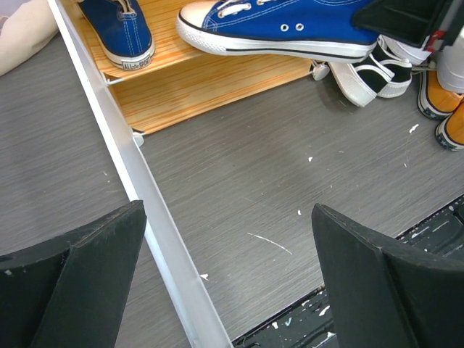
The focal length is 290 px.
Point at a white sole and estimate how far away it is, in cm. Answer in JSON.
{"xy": [214, 43], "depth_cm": 35.2}
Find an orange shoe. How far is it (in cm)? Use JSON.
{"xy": [437, 103], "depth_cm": 54.9}
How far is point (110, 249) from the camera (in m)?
0.106
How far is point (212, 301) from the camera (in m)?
0.424
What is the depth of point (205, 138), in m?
0.529
